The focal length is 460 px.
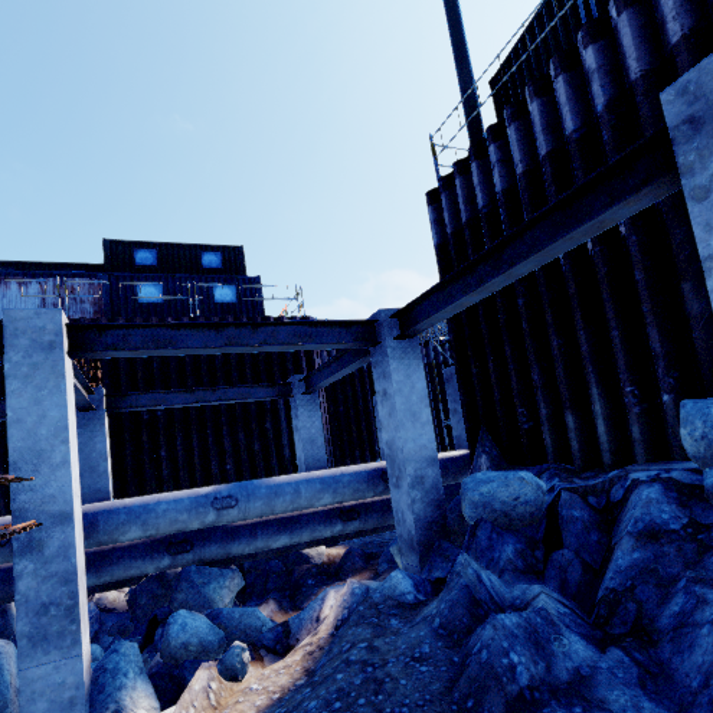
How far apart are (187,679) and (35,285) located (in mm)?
15582

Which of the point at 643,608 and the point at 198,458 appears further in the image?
the point at 198,458

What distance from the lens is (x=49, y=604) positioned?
4.71 m

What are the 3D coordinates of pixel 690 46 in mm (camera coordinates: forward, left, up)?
(5756, -3779, 3479)

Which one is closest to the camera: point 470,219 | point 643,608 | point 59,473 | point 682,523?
point 643,608

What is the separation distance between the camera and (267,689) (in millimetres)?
4681

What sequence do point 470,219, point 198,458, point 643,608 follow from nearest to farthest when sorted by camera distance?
point 643,608 < point 470,219 < point 198,458

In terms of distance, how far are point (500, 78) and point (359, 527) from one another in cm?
1029

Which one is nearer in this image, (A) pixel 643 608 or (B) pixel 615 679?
(B) pixel 615 679

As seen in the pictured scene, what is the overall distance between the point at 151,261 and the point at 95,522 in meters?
16.3

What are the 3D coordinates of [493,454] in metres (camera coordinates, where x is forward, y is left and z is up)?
(8.40, -2.48, -1.82)

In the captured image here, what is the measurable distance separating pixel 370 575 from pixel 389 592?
3.71 m

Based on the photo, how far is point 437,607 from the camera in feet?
14.2

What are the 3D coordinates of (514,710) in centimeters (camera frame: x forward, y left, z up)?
(291, -105, -237)

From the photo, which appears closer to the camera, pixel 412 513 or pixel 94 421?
pixel 412 513

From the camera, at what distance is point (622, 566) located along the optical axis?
4.00 meters

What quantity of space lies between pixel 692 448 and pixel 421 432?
339cm

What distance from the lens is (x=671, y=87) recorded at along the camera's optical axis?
349 cm

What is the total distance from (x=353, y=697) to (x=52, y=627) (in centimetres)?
354

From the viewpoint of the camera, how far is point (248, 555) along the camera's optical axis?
8.98m

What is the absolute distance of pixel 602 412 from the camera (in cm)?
669

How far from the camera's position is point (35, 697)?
4.44 metres

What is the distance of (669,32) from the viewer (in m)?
5.95
